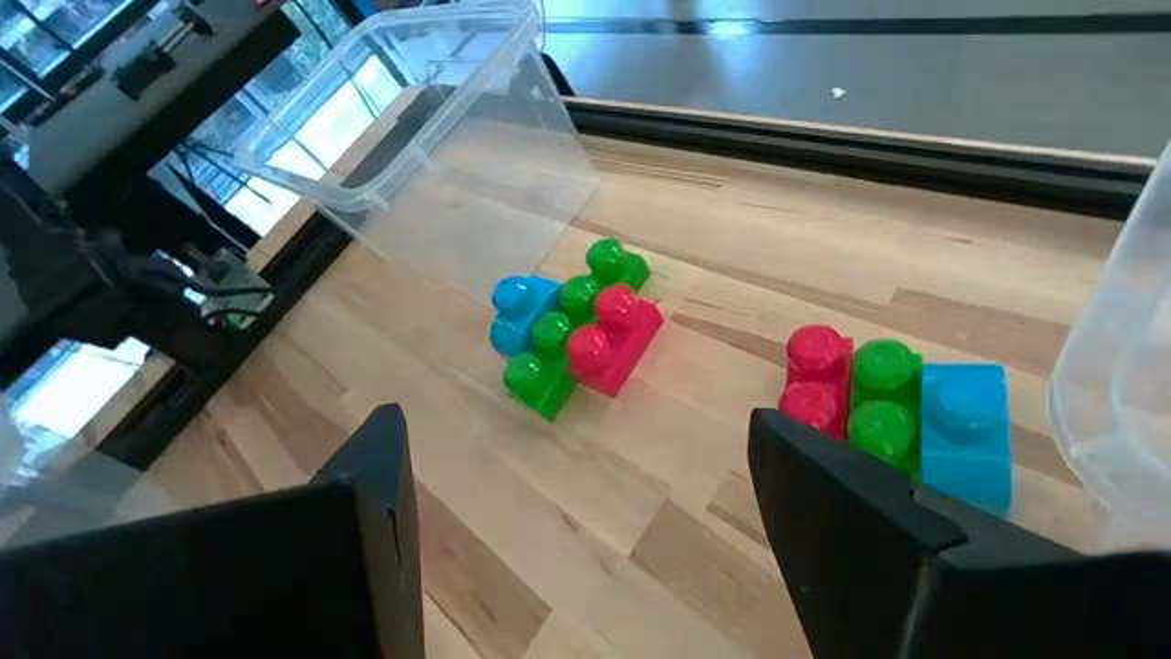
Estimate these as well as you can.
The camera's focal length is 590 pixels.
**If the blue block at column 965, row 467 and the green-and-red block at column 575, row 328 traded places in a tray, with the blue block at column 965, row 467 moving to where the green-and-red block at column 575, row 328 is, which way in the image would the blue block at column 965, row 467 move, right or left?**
left

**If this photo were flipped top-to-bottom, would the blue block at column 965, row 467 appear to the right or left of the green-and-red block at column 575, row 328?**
right

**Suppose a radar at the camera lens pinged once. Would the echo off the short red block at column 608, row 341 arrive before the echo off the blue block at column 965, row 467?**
no

